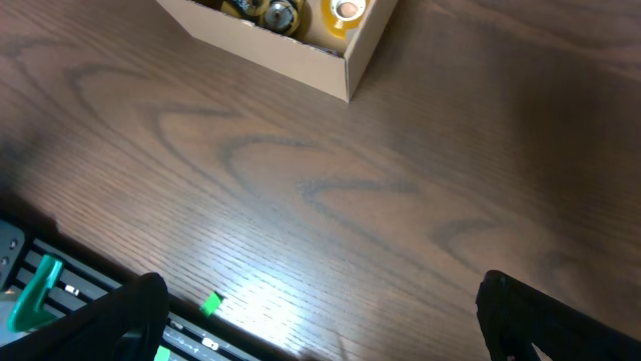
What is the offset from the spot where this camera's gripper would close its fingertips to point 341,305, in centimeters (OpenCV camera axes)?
(2.3, 8.8, 22.1)

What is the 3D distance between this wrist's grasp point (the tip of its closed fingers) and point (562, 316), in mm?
58

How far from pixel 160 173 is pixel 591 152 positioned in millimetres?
430

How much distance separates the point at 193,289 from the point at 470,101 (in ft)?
1.107

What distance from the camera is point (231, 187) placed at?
1.112 ft

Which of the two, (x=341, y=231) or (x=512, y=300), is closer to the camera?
(x=512, y=300)

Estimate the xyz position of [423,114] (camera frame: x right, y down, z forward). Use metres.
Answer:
(0.106, -0.064, 0.324)

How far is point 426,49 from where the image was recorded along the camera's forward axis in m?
0.330

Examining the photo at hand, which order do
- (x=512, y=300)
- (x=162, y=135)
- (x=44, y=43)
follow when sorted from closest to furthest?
1. (x=512, y=300)
2. (x=162, y=135)
3. (x=44, y=43)

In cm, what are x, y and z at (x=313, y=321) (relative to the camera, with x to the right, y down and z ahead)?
(-0.3, 13.9, 31.7)

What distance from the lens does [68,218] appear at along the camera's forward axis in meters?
0.356

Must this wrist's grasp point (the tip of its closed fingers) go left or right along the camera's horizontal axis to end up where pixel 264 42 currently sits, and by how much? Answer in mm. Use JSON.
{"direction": "left", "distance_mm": 44}

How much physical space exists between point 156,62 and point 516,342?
402mm

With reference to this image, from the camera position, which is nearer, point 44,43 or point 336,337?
point 336,337

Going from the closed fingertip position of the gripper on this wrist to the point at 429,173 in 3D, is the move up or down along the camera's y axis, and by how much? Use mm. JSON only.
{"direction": "up", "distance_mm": 40}

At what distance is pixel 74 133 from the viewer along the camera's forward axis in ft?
1.196

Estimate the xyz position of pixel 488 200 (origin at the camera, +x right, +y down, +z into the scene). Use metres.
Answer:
(0.164, 0.020, 0.310)

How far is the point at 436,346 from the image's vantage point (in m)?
0.303

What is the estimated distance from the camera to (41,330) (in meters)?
0.063

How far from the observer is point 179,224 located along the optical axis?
34.1 centimetres

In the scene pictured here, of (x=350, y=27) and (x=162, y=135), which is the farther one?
(x=162, y=135)

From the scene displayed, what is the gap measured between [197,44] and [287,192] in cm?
19.3

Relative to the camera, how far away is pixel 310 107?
338 mm

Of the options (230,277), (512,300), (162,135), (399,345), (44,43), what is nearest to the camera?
(512,300)

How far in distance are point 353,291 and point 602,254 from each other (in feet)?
0.757

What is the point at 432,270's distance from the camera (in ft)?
1.017

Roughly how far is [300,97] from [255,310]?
22.1cm
